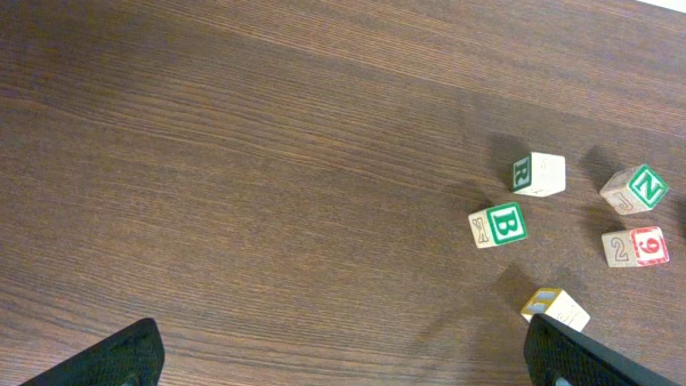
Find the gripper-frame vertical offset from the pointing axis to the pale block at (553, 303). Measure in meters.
Go 0.122 m down.
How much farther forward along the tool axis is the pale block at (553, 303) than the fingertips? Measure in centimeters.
15.5 cm from the fingertips.
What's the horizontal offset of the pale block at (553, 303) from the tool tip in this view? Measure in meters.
That's 0.162 m to the right.
